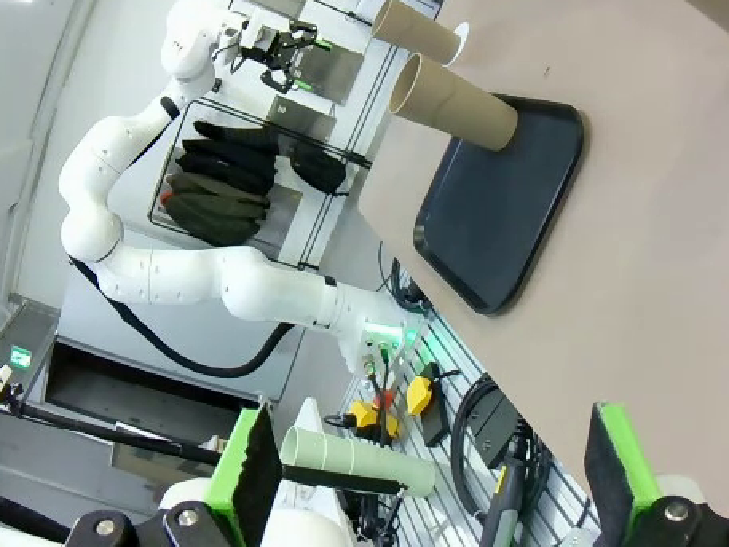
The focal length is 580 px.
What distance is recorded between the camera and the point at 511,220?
679mm

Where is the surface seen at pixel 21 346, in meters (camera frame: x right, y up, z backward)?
(-2.951, -0.635, -4.333)

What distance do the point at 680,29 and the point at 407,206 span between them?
1.979 feet

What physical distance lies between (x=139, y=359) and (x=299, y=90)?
8.331ft

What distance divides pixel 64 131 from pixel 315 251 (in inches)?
91.19

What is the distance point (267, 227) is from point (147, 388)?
7.501 ft

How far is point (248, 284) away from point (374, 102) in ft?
12.095

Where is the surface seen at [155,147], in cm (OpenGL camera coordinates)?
(-163.8, 96.4, -423.2)

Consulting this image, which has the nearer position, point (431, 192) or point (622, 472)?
point (622, 472)

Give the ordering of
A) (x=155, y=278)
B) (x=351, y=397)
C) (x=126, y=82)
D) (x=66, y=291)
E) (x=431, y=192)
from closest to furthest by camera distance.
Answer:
(x=431, y=192) → (x=155, y=278) → (x=351, y=397) → (x=126, y=82) → (x=66, y=291)

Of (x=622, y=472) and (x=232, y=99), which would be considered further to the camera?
(x=232, y=99)

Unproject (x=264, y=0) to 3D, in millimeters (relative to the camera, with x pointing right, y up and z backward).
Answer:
(-801, 2066, -4033)

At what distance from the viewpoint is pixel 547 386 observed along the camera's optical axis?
1.729ft

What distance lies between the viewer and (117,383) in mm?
5517

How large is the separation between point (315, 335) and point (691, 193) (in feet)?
13.530

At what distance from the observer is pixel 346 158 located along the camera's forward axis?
451.5 centimetres

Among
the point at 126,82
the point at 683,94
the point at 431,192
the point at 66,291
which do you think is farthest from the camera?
the point at 66,291

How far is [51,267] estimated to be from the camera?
4379mm

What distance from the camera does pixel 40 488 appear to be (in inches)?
119.50

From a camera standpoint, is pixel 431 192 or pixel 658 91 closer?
pixel 658 91

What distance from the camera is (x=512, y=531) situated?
2.196ft

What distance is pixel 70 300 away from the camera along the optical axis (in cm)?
425.8

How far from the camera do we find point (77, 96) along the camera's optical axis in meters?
3.994
